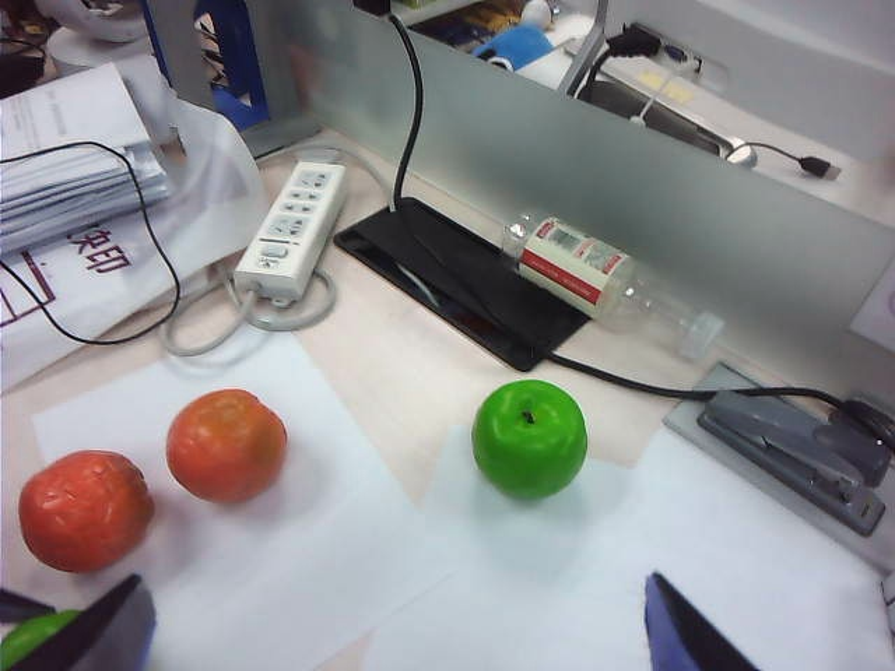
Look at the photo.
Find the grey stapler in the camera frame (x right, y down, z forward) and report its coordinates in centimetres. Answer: (26.0, 9.0, 43.9)
